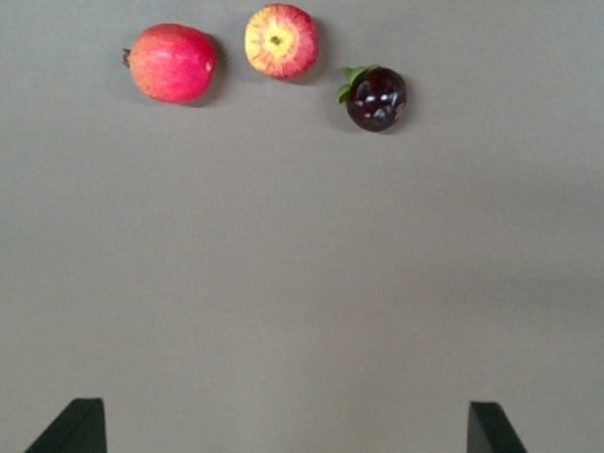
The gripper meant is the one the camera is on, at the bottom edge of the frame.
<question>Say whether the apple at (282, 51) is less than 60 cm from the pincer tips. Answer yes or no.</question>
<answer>yes</answer>
